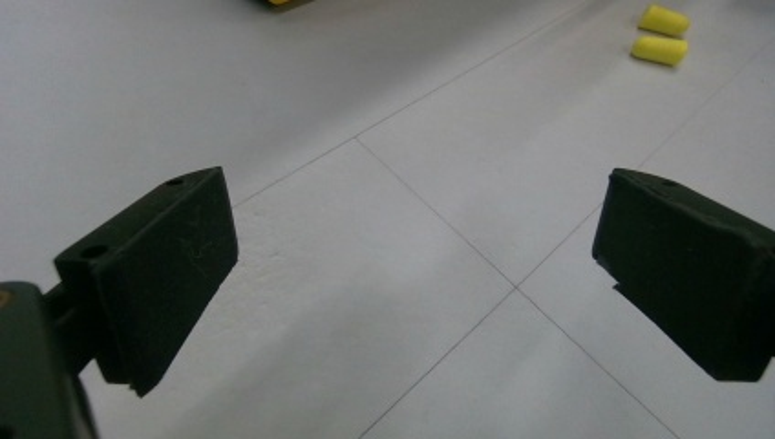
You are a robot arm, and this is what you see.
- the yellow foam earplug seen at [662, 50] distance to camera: 20.7 centimeters.
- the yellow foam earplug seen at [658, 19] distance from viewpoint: 22.3 centimeters.
